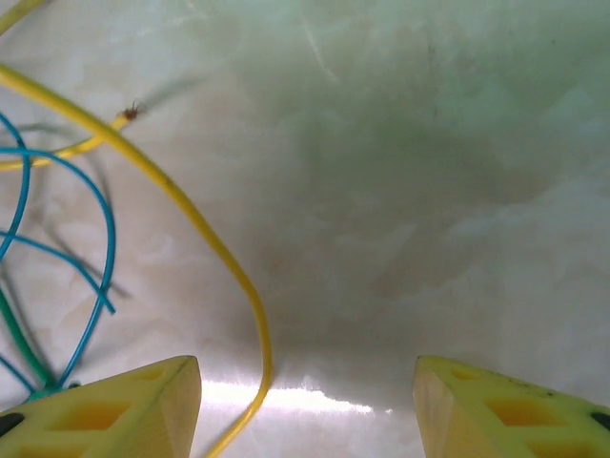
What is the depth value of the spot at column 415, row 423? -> Approximately 0.103 meters
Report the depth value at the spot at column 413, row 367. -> Approximately 0.102 meters
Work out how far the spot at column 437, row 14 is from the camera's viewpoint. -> Approximately 0.092 meters
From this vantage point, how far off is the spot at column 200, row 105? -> Approximately 0.105 meters
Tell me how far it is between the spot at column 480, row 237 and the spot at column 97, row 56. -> Approximately 0.119 meters
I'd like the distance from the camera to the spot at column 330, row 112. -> Approximately 0.099 meters
